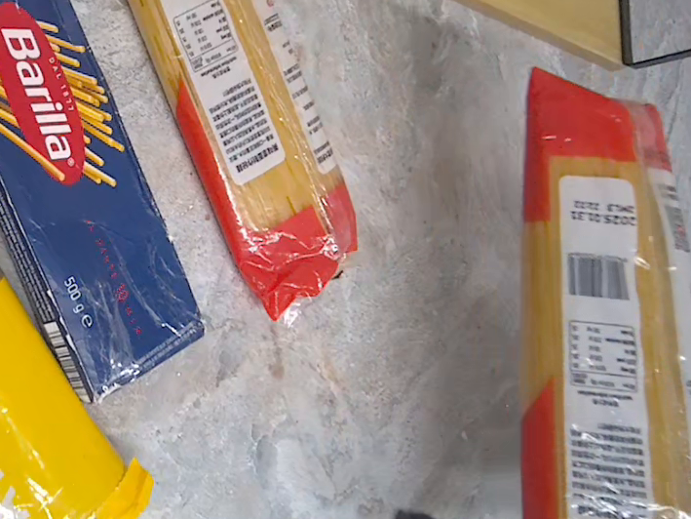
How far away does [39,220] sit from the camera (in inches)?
10.61

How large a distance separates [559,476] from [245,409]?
15.1 cm

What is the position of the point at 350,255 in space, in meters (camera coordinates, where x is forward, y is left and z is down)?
(0.467, 0.000, -0.003)

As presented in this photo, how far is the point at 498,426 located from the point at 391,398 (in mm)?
114

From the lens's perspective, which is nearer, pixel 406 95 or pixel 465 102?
pixel 406 95

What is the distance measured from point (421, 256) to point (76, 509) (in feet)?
0.998

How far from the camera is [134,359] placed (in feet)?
1.002

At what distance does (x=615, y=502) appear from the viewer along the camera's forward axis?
39.6 cm

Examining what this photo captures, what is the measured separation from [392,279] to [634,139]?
0.507 feet

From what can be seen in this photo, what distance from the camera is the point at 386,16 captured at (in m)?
0.505

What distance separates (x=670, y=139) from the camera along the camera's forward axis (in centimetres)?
82.0

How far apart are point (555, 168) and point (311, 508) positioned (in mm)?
227

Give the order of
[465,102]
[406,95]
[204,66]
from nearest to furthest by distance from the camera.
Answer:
[204,66] < [406,95] < [465,102]

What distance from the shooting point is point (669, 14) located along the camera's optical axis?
837 mm

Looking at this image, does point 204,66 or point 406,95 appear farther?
point 406,95

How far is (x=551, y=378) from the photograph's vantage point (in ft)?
1.322

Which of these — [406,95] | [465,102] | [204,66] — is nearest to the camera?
[204,66]

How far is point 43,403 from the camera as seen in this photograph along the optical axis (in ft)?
0.903

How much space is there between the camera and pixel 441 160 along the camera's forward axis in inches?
21.30

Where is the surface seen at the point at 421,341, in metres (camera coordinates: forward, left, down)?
(0.513, -0.044, 0.051)

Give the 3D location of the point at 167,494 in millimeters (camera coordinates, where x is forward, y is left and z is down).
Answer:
(355, 93, 117)
